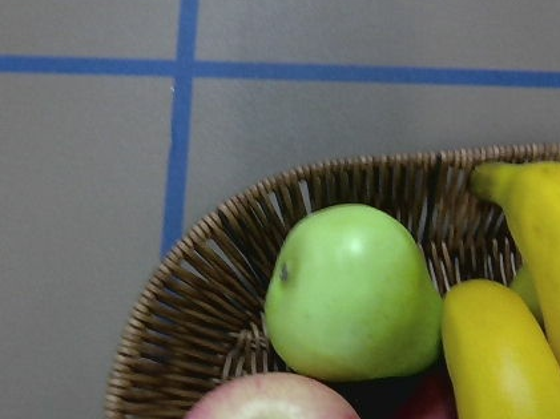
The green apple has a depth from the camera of 24 cm.
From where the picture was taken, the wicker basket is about 28 cm away.
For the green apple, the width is 7 cm.
